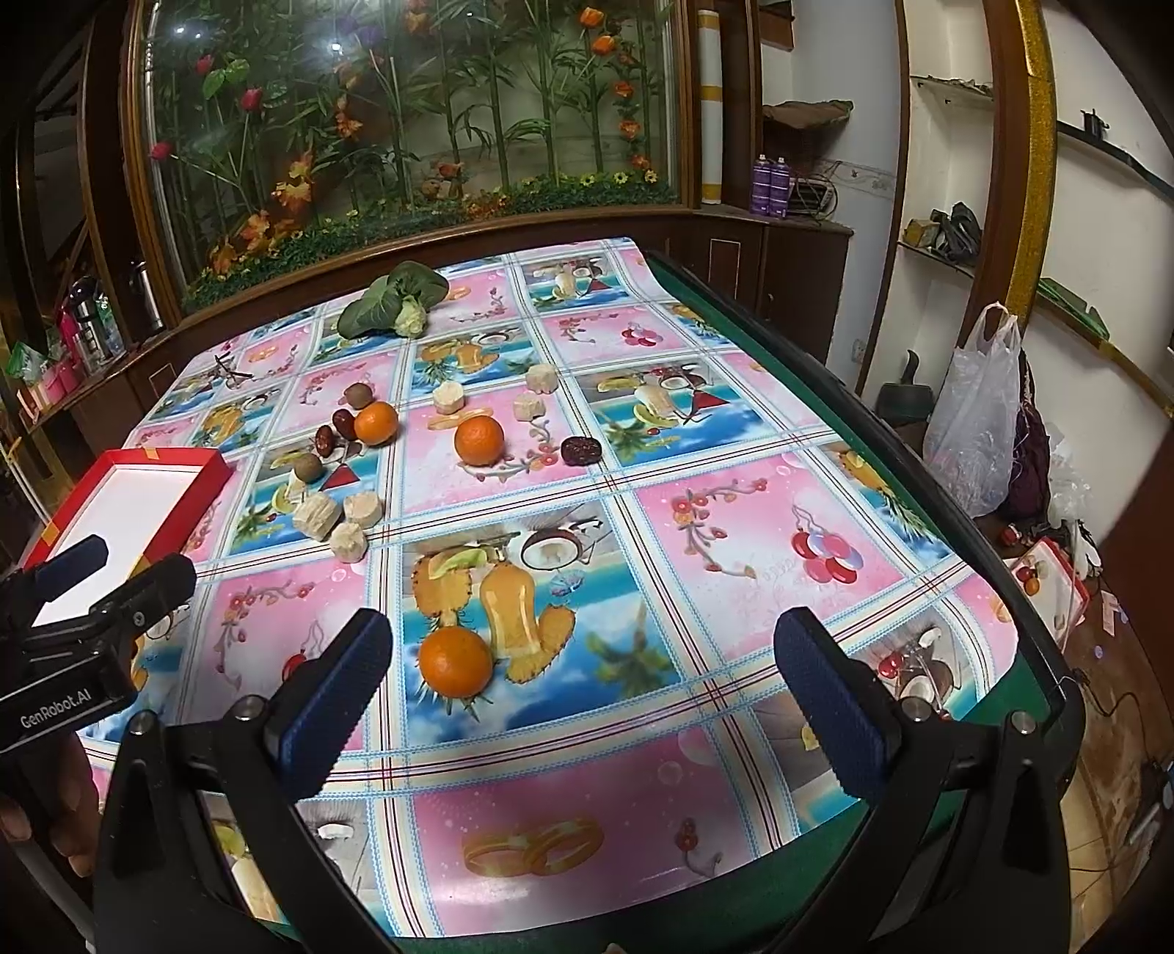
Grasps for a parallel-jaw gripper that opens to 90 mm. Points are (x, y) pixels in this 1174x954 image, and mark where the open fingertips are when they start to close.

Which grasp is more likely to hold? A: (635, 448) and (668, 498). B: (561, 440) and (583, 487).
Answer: B

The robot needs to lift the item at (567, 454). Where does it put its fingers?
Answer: [[543, 446], [622, 474]]

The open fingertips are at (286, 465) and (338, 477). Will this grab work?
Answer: Yes

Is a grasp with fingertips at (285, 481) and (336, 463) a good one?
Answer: Yes

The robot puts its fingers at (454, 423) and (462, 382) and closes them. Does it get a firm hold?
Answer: Yes

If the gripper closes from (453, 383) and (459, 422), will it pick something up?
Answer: Yes

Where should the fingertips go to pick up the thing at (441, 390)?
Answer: [[423, 409], [478, 395]]

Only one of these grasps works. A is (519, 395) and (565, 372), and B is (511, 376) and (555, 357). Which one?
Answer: A

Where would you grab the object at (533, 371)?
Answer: [[514, 387], [571, 379]]

